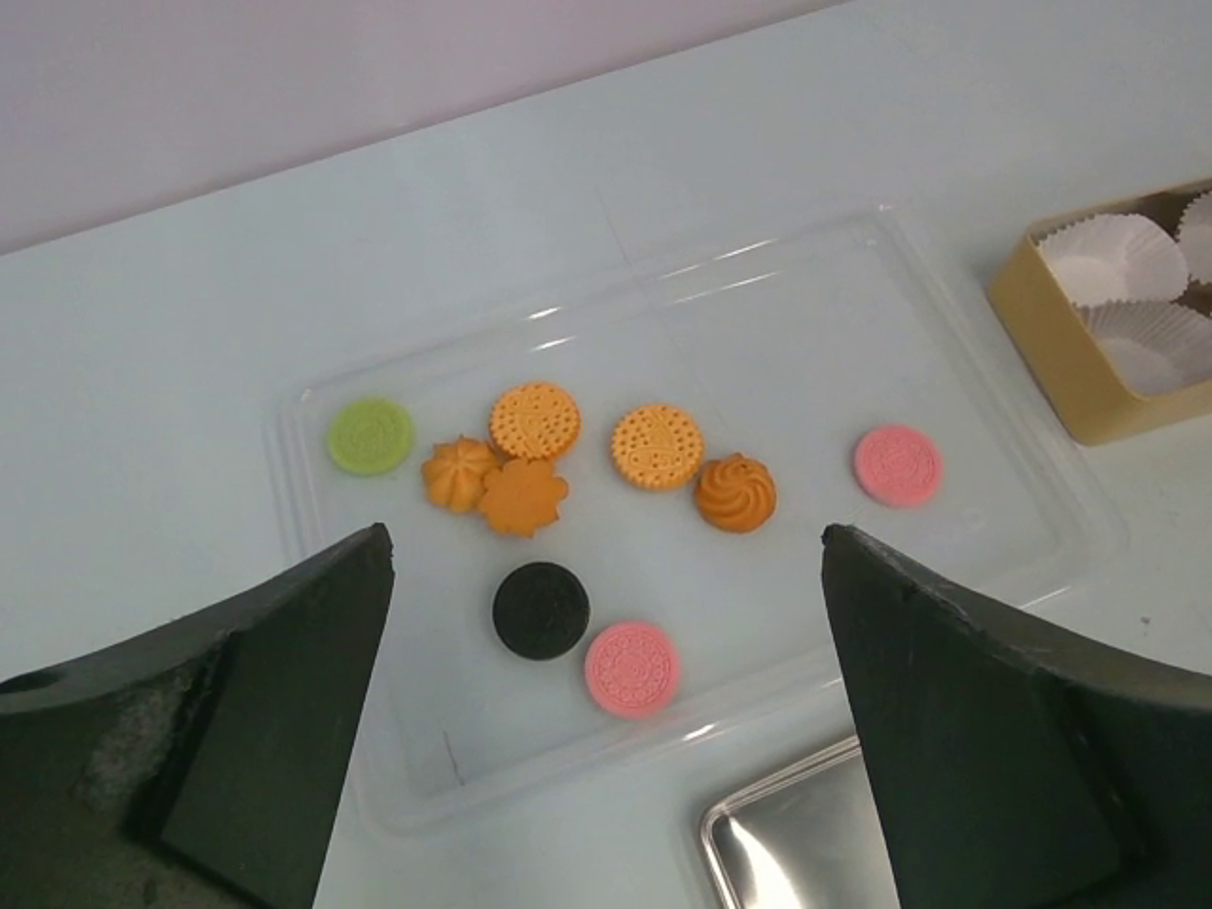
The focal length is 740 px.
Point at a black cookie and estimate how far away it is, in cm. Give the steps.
Pixel: (540, 605)
Endpoints: (540, 563), (540, 659)
Apparent size = 659 - 563 = 96 px
Actual size ~ 4.5 cm
Distance = focal length * actual size / apparent size = 740 * 4.5 / 96 = 34.7 cm
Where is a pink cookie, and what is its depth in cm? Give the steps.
Pixel: (633, 671)
Endpoints: (632, 622), (632, 718)
Apparent size = 718 - 622 = 96 px
Actual size ~ 4.4 cm
Distance = focal length * actual size / apparent size = 740 * 4.4 / 96 = 33.9 cm
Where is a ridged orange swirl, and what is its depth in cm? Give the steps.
Pixel: (733, 497)
Endpoints: (700, 481), (775, 507)
Apparent size = sqrt((775 - 700)**2 + (507 - 481)**2) = 79 px
Actual size ~ 4.0 cm
Distance = focal length * actual size / apparent size = 740 * 4.0 / 79 = 37.5 cm
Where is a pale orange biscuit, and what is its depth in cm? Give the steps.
Pixel: (658, 445)
Endpoints: (612, 446), (703, 446)
Apparent size = 703 - 612 = 91 px
Actual size ~ 4.7 cm
Distance = focal length * actual size / apparent size = 740 * 4.7 / 91 = 38.2 cm
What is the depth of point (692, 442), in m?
0.39
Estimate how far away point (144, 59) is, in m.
0.39
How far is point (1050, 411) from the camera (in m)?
0.40
